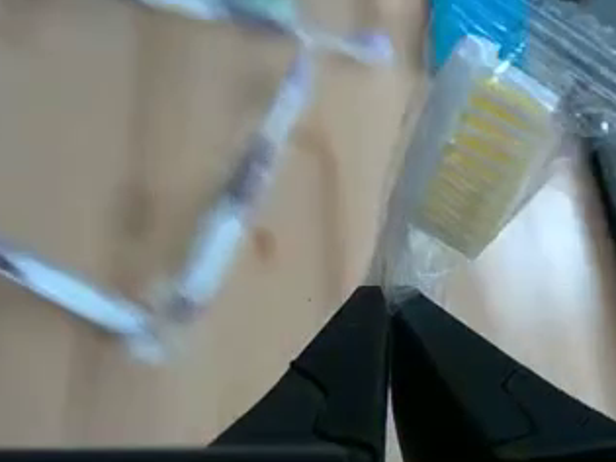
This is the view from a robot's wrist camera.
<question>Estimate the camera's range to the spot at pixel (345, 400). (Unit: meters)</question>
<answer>0.067 meters.</answer>
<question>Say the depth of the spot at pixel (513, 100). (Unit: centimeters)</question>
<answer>9.9 centimeters.</answer>
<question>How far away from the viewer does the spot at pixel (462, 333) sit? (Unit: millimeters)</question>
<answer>86 millimeters.</answer>
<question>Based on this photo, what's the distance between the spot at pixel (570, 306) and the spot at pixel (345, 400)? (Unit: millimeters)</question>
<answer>394 millimeters.</answer>
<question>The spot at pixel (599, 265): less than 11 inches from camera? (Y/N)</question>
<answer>N.</answer>
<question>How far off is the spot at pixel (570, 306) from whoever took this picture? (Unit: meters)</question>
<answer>0.420 meters.</answer>
